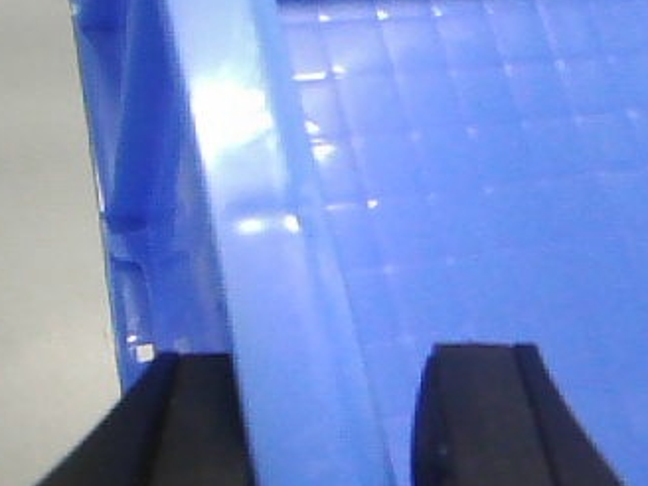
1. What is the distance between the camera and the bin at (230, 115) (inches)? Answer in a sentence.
The camera is 4.0 inches from the bin at (230, 115).
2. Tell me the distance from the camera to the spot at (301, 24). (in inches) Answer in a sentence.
I'd estimate 12.8 inches.
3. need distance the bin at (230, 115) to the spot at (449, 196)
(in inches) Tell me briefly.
Around 8.5 inches.
